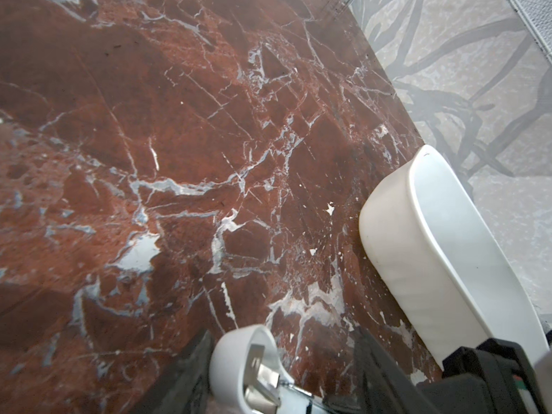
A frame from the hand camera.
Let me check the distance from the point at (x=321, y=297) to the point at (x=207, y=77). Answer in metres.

0.182 meters

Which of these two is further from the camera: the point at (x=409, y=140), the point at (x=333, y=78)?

the point at (x=409, y=140)

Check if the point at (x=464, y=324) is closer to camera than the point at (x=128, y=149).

no

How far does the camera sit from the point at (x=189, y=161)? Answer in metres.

0.155 meters

